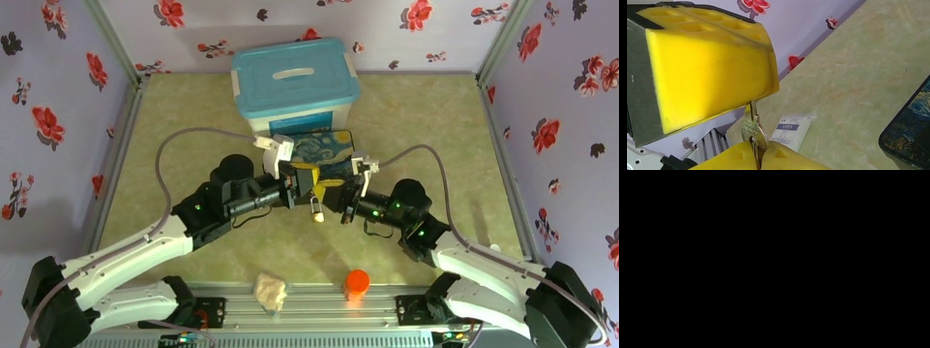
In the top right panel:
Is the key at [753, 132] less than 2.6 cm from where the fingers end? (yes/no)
yes
